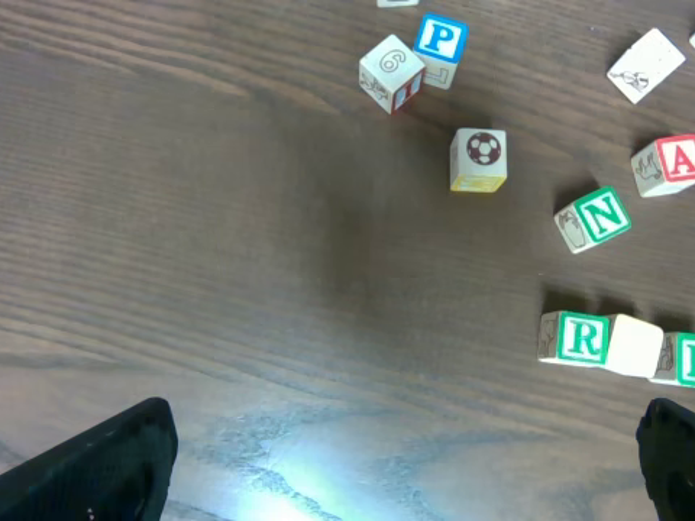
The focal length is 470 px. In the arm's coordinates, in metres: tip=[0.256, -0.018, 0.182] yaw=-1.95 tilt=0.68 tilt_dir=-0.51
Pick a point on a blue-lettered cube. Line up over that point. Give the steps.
Blue-lettered cube: pixel (439, 45)
Going straight down, the gripper lands at: (366, 384)
Gap right in the picture ≈ 0.039 m
Gap up in the picture ≈ 0.207 m
Picture right, in the arm's axes = (cos(yaw), sin(yaw)) = (cos(-1.95), sin(-1.95)) = (-0.370, -0.929)
Picture up, in the arm's axes = (-sin(yaw), cos(yaw)) = (0.929, -0.370)
Move = gap right * picture right + gap up * picture up = 0.039 * (-0.370, -0.929) + 0.207 * (0.929, -0.370) = (0.178, -0.113) m
Target = tip + move = (0.256, -0.018) + (0.178, -0.113) = (0.434, -0.131) m
Length of the move = sqrt(0.178^2 + (-0.113)^2) = 0.211 m
Already lined up (within 0.02 m)? 0.211 >= 0.02, so no
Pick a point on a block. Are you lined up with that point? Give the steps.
Block: pixel (649, 62)
Going straight down, the gripper lands at: (366, 384)
Gap right in the picture ≈ 0.179 m
Gap up in the picture ≈ 0.206 m
Picture right, in the arm's axes = (cos(yaw), sin(yaw)) = (cos(-1.95), sin(-1.95)) = (-0.370, -0.929)
Picture up, in the arm's axes = (-sin(yaw), cos(yaw)) = (0.929, -0.370)
Move = gap right * picture right + gap up * picture up = 0.179 * (-0.370, -0.929) + 0.206 * (0.929, -0.370) = (0.125, -0.243) m
Target = tip + move = (0.256, -0.018) + (0.125, -0.243) = (0.381, -0.261) m
Length of the move = sqrt(0.125^2 + (-0.243)^2) = 0.273 m
Lined up (within 0.02 m)? 0.273 >= 0.02, so no
